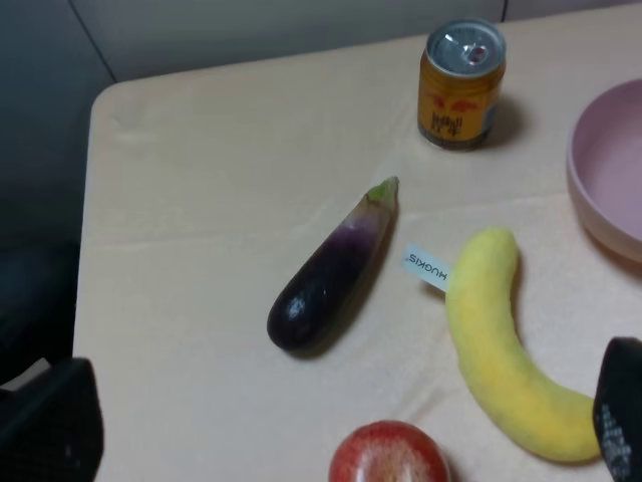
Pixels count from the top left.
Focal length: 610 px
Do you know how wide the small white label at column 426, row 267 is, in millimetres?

18 millimetres

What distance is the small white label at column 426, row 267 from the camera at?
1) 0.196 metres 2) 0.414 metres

2

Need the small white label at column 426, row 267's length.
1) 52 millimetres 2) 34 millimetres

2

